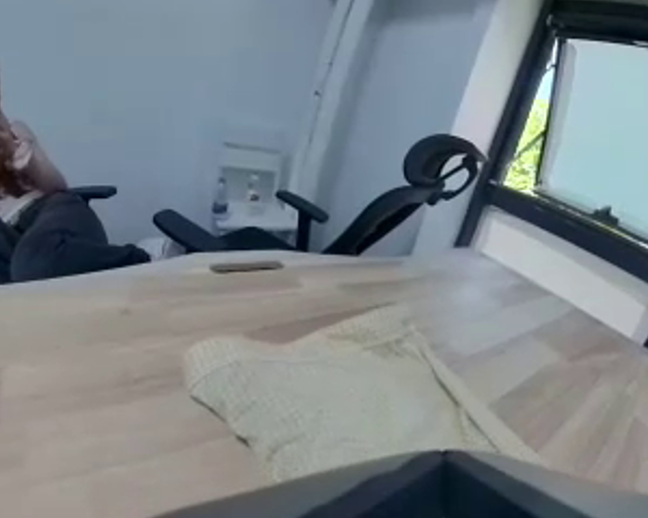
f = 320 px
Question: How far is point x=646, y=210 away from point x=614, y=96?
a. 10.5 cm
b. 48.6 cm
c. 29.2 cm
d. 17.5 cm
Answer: b

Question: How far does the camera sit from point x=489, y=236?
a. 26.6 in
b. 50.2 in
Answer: b

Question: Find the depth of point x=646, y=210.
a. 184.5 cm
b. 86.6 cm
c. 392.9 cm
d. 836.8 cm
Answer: b

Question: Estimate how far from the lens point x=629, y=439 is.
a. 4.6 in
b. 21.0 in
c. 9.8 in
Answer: c

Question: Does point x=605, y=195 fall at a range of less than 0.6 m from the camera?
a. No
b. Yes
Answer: a

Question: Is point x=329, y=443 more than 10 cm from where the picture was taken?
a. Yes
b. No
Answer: a

